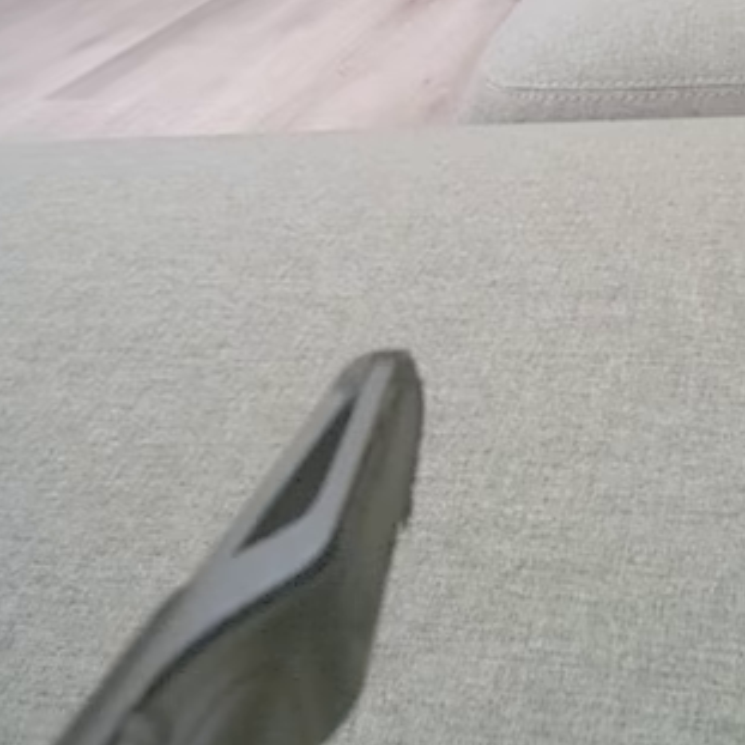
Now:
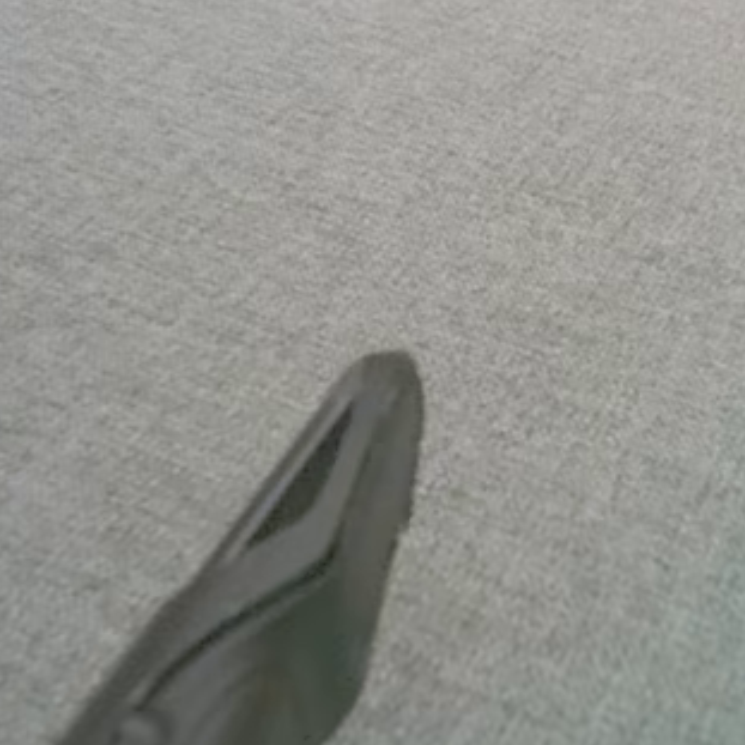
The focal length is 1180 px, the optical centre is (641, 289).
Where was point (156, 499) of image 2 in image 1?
[288, 417]
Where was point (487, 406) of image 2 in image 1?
[425, 354]
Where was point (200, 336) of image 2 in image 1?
[281, 363]
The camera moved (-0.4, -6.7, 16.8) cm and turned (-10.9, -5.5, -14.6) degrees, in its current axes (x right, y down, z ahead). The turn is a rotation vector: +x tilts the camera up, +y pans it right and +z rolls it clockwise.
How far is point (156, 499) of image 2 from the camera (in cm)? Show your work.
In image 1: (288, 417)
Lens distortion: small
With the camera's turn undone = (288, 417) rotated by (10.9, 5.5, 14.6) degrees = (414, 116)
Shift in y = 116 - 499 = -383 px
Pixels from centre = 116 - 289 = -173 px
Depth = (focal length · move down - pixels from centre · move ahead) / shift = (1180 · (-6.7) - (-173) · 16.8) / (-383) = (-7906 - (-2906.4)) / (-383) = -4999.6 / (-383) = 13.1 cm
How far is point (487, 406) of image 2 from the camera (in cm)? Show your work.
In image 1: (425, 354)
Lens distortion: small
With the camera's turn undone = (425, 354) rotated by (10.9, 5.5, 14.6) degrees = (557, 89)
Shift in y = 89 - 406 = -317 px
Pixels from centre = 89 - 289 = -200 px
Depth = (focal length · move down - pixels from centre · move ahead) / shift = (1180 · (-6.7) - (-200) · 16.8) / (-317) = (-7906 - (-3360)) / (-317) = -4546 / (-317) = 14.3 cm
